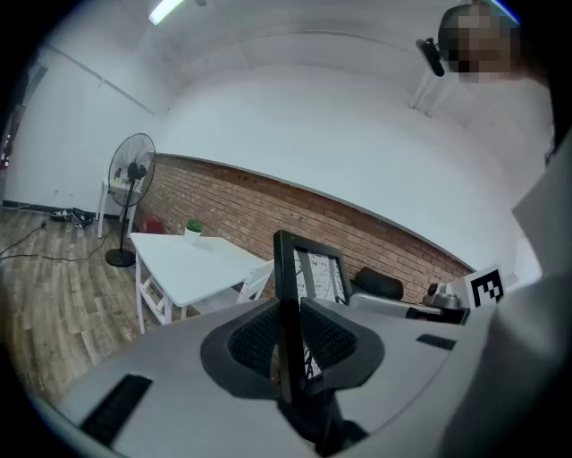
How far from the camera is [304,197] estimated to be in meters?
1.12

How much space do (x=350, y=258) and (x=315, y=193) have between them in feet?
1.98

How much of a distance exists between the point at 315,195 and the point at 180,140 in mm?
1955

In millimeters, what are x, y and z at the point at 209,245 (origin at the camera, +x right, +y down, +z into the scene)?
(-575, 114, 912)

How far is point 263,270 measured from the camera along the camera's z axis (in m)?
0.74

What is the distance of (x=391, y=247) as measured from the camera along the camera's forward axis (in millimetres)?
947

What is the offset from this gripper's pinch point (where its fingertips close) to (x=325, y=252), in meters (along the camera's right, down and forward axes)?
(0.034, -0.028, 0.036)

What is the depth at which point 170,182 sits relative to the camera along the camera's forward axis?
151.4 cm

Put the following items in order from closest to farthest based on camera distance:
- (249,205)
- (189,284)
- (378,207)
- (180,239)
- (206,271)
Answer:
(189,284)
(206,271)
(180,239)
(378,207)
(249,205)

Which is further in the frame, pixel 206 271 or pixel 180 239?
pixel 180 239

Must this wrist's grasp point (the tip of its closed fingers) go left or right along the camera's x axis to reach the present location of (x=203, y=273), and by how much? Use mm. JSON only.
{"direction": "left", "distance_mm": 403}

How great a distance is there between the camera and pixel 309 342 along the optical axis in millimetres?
89

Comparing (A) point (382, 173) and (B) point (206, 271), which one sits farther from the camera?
(A) point (382, 173)

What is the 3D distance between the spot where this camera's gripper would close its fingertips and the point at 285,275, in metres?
0.02

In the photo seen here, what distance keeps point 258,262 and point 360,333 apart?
1017 mm

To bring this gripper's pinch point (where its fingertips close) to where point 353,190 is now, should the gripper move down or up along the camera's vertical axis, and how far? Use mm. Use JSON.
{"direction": "up", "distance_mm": 334}

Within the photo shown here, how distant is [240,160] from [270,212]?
0.56m

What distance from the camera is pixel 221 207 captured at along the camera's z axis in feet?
4.19

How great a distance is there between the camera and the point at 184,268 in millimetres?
514

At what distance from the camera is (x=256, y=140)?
1103mm

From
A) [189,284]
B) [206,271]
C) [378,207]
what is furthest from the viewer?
[378,207]

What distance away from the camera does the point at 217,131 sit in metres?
1.23

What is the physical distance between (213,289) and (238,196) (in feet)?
3.17

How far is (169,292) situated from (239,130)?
58.55 inches

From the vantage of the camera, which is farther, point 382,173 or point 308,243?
point 382,173

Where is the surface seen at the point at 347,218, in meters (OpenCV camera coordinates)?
(0.478, -0.091, 1.035)

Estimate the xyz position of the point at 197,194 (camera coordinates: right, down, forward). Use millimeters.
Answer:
(-1031, -408, 1363)
